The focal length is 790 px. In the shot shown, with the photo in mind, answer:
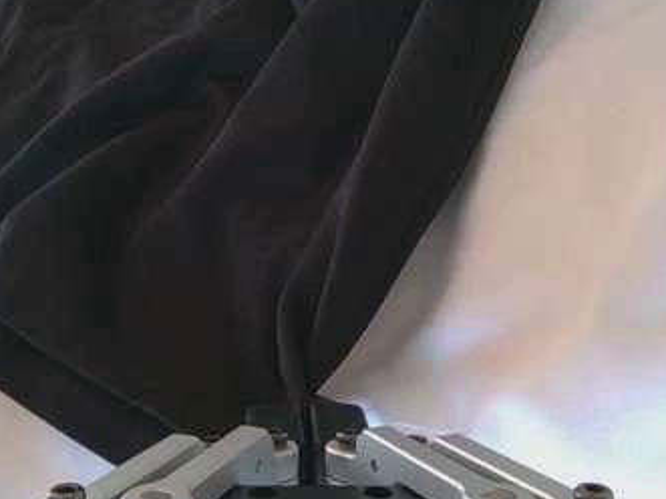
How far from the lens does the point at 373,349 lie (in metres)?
0.236

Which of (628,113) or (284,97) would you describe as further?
(284,97)

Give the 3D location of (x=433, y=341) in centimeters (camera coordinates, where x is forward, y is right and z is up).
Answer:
(22.8, 2.8, -2.6)

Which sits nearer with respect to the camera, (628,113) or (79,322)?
(628,113)

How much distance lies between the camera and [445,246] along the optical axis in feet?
0.802

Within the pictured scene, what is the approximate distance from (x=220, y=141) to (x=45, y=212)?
7.7 centimetres

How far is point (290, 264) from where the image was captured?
26.2cm

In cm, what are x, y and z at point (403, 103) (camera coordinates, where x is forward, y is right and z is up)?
(26.3, 2.3, 4.8)

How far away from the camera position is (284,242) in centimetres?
27.1

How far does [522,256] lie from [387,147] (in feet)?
0.186

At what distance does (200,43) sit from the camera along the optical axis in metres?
0.362

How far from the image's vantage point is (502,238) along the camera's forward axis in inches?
9.30

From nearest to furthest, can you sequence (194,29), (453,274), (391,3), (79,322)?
(453,274)
(79,322)
(391,3)
(194,29)

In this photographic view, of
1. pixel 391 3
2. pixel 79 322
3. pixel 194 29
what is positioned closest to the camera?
pixel 79 322

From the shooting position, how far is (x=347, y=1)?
32.4 cm

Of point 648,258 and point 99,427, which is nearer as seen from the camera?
point 648,258

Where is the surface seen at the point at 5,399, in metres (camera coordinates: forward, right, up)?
(0.288, -0.124, -0.057)

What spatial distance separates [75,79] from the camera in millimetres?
419

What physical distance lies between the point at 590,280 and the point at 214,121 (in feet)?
0.592

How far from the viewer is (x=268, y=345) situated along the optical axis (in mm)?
246

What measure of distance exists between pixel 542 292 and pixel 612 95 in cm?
7.2

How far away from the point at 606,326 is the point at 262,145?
14.6cm
